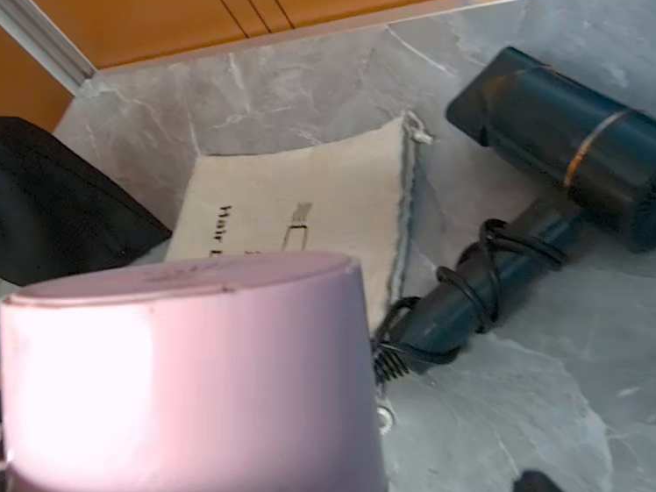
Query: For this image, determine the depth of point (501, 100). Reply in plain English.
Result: 408 millimetres.
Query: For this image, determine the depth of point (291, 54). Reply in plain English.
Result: 639 millimetres.
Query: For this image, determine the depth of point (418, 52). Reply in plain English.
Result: 551 millimetres.
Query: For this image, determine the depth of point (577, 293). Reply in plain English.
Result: 385 millimetres.
